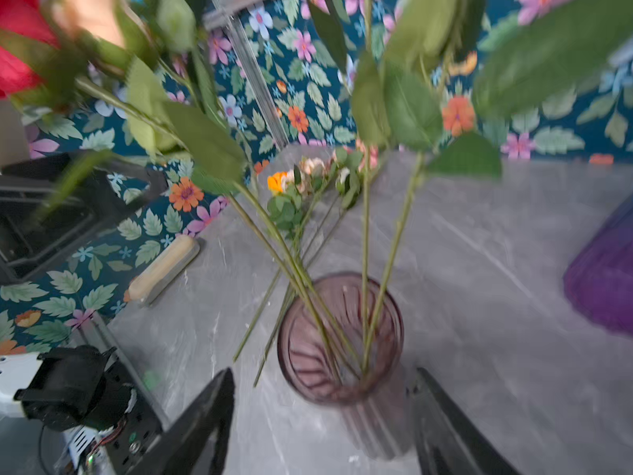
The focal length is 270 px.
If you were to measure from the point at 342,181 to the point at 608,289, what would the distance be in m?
0.44

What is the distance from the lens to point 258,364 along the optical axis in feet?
1.45

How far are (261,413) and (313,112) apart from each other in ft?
2.34

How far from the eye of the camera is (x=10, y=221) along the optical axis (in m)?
0.16

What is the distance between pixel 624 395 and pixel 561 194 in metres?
0.30

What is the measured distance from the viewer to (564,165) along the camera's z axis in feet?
1.65

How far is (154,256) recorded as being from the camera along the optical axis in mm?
759

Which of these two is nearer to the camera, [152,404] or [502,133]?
[152,404]

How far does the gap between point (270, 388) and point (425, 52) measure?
0.43m

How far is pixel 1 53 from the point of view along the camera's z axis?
0.397 feet

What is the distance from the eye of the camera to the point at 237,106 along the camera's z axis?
0.81m

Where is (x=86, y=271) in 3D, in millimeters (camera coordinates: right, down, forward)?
(-569, 77, 651)

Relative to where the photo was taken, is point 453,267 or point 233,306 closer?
point 453,267

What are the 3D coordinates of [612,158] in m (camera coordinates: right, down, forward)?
(0.522, -0.131, 0.470)

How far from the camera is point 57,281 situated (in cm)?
61.6

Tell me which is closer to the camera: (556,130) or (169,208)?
(556,130)

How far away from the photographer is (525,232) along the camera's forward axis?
1.447 feet
